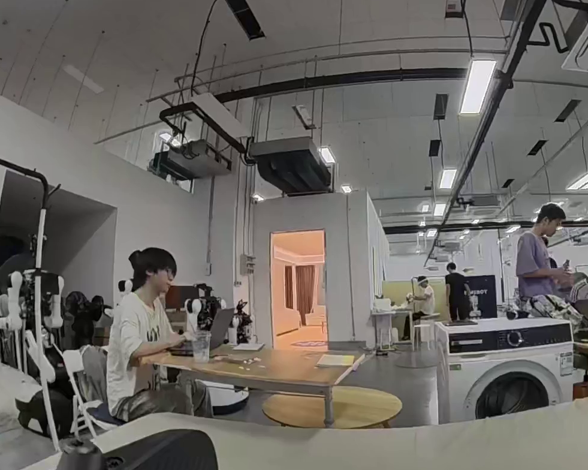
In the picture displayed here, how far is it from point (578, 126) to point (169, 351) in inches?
366.01

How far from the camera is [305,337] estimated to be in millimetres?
6684

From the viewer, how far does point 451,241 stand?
25.917 feet

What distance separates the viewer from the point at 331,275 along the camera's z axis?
637.9cm

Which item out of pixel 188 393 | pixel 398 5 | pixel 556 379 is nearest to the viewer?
pixel 556 379

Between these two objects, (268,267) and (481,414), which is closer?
(481,414)

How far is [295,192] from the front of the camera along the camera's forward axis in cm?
684.2

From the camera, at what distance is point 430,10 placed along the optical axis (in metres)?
4.24

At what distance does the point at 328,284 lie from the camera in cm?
636.8

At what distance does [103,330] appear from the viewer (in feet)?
12.78

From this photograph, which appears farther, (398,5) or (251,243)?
(251,243)

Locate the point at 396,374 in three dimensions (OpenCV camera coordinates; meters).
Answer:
(1.244, 1.797, 3.969)

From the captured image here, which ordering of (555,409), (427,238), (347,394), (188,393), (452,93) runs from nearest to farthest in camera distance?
(555,409) → (188,393) → (347,394) → (452,93) → (427,238)

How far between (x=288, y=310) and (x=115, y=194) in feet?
12.78

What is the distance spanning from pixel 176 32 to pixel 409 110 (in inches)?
199.43

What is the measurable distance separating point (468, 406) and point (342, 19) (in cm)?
545.1

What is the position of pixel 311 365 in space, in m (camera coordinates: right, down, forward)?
(0.055, 0.526, 1.324)

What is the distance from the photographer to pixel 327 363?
1.36m

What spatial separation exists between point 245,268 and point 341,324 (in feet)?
6.88

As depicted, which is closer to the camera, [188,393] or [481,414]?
[481,414]

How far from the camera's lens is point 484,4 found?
3.86m

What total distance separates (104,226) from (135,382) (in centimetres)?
395.8

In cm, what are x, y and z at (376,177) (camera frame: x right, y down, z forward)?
(213.3, -156.6, 886.6)
